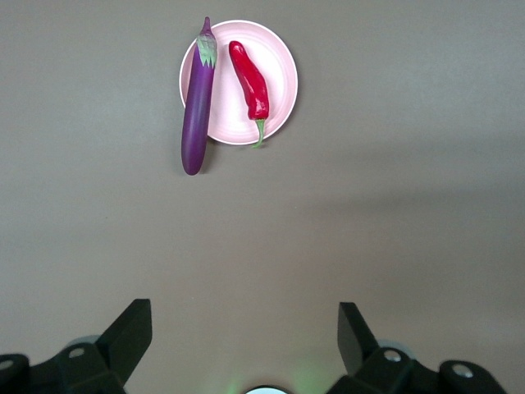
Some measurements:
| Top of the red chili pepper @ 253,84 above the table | 1.7 inches. |
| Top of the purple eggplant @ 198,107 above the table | 2.6 inches. |
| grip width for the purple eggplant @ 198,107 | 1.5 inches. |
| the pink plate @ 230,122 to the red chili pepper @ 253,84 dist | 3.3 inches. |
